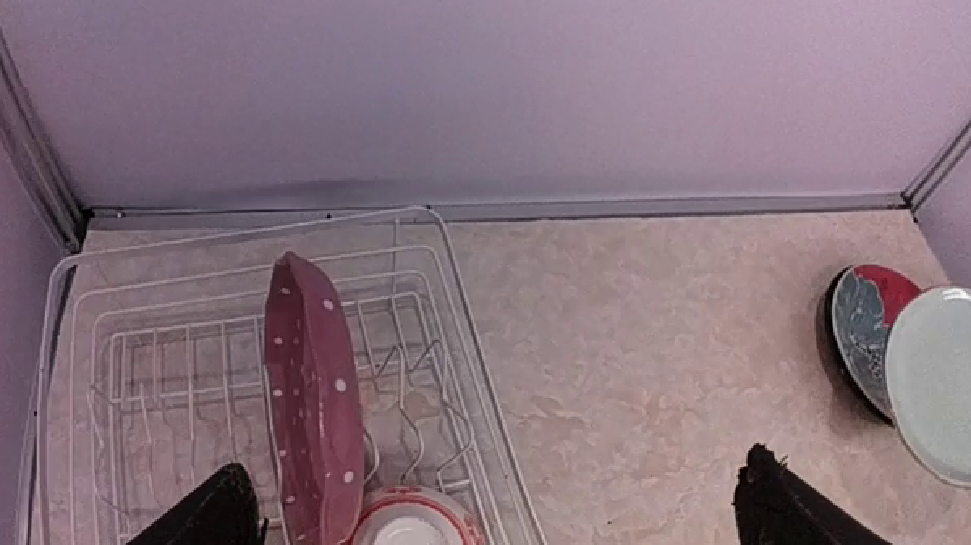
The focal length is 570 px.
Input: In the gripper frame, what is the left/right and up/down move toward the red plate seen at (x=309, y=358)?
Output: It's 8.9 cm left and 9.4 cm down.
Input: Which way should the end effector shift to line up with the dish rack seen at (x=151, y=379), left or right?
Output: Left, that's it.
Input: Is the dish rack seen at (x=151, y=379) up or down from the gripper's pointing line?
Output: You'd move down.
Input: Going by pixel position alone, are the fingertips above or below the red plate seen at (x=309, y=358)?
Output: In the 2D image, the fingertips are below the red plate seen at (x=309, y=358).
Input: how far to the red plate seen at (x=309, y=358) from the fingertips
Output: Something like 19.6 cm.
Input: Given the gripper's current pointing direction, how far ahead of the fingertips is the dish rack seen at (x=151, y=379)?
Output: It's 24.9 cm.
